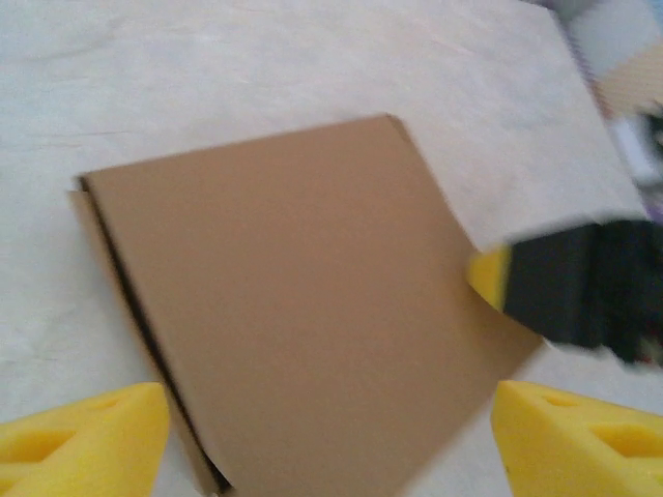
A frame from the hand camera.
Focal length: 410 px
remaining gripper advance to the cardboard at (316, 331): 3.3 in
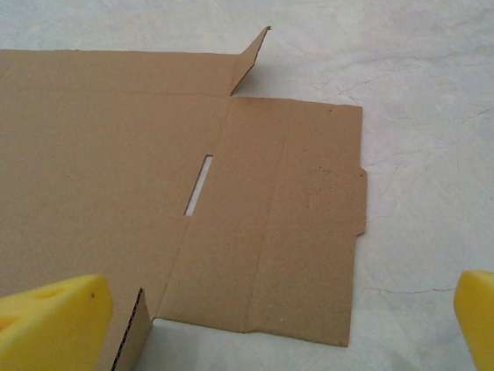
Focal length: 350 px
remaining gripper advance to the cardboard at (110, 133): 5.5 in
